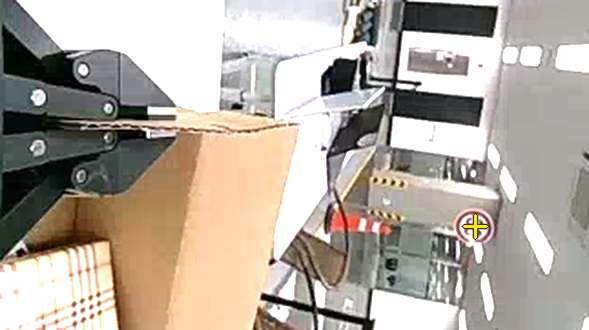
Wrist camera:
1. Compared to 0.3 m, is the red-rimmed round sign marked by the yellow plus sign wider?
Yes.
